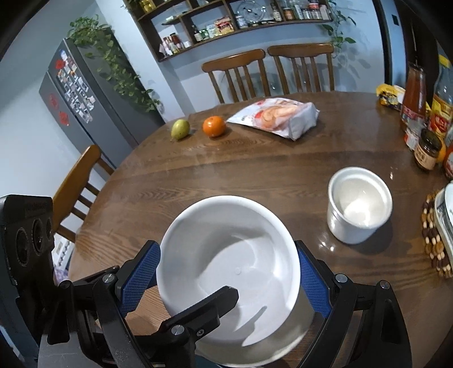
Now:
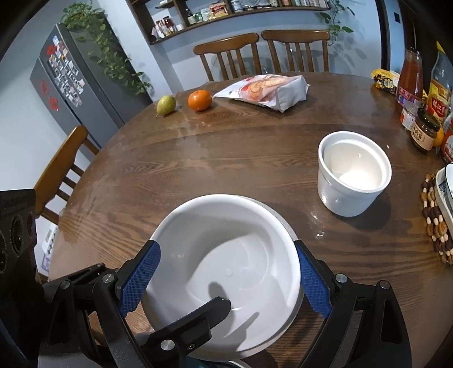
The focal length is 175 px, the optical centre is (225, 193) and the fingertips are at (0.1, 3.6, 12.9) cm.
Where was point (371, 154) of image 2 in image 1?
[375, 187]
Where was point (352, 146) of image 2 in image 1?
[358, 181]
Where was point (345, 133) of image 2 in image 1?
[352, 169]
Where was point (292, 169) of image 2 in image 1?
[304, 200]
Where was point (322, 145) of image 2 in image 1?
[333, 184]
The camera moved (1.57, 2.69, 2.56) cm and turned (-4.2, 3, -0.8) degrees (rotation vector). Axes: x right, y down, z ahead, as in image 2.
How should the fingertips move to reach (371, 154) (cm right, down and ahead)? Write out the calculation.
Match in image 1: (375, 187)
Lens distortion: too large to triangulate
Depth ≈ 13.8 cm
Right of the camera ≈ 16.1 cm
Down from the camera ≈ -4.3 cm
From the fingertips = (right, down, depth) - fingertips = (16.1, -4.3, 13.8) - (0.1, 3.6, 12.9) = (16.0, -7.9, 0.9) cm
Would the fingertips close on that exact spot? no
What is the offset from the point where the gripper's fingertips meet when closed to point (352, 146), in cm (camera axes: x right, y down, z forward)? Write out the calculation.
Match in image 1: (358, 181)
Lens distortion: too large to triangulate
Depth ≈ 15.7 cm
Right of the camera ≈ 14.7 cm
Down from the camera ≈ -5.4 cm
From the fingertips = (right, down, depth) - fingertips = (14.7, -5.4, 15.7) - (0.1, 3.6, 12.9) = (14.6, -9.0, 2.8) cm
Would the fingertips close on that exact spot? no
